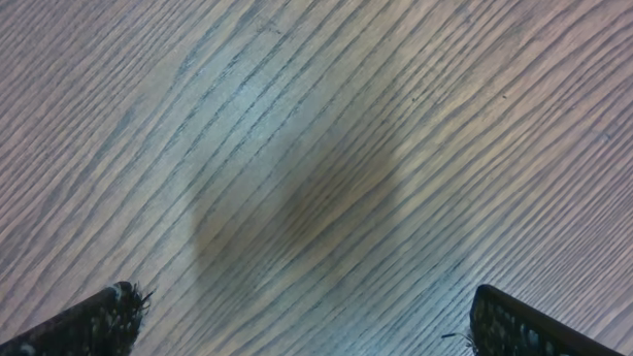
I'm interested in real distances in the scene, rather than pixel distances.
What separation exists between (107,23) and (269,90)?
0.306 ft

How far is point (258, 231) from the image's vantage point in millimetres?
188

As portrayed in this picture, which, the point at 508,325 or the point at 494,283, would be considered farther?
the point at 494,283

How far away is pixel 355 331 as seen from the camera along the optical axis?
195 millimetres

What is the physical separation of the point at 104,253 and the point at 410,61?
20.2 centimetres

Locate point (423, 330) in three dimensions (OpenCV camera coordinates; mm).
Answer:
(63, 90, 197)

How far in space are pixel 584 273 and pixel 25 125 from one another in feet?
1.082

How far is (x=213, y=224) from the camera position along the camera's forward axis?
186 mm

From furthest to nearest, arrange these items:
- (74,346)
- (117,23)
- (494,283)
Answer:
(494,283)
(117,23)
(74,346)

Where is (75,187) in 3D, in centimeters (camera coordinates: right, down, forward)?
(-13.3, 0.5, 18.1)

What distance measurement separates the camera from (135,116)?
7.08 inches

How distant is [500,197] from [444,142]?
46 mm

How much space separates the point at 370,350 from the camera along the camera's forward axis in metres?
0.196

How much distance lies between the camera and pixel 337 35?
183 mm

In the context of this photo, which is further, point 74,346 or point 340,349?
point 340,349

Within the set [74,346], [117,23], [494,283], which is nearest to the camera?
[74,346]

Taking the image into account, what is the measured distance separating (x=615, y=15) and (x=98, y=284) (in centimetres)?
32.8

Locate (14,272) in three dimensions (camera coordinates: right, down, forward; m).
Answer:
(-0.168, 0.053, 0.182)

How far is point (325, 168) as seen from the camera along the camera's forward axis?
0.615ft

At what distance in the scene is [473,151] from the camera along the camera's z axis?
0.191m

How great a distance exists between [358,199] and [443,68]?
0.286 ft

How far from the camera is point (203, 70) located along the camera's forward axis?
0.180 metres

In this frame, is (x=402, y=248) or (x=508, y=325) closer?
(x=508, y=325)
